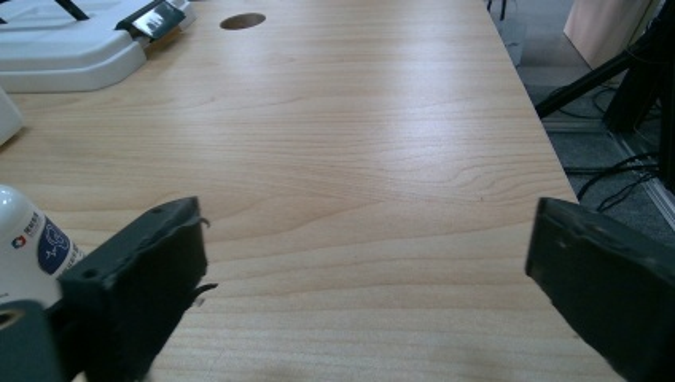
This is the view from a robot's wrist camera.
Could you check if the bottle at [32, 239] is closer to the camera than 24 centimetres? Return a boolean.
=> True
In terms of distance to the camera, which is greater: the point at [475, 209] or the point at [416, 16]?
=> The point at [416, 16]
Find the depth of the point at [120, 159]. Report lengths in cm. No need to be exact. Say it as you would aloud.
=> Twenty-one centimetres
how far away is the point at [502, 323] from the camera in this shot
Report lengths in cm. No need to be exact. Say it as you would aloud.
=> Twelve centimetres
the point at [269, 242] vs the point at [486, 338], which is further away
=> The point at [269, 242]
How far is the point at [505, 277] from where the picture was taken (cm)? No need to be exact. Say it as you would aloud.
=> Thirteen centimetres
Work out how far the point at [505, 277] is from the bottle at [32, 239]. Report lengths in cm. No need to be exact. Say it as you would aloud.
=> Seventeen centimetres
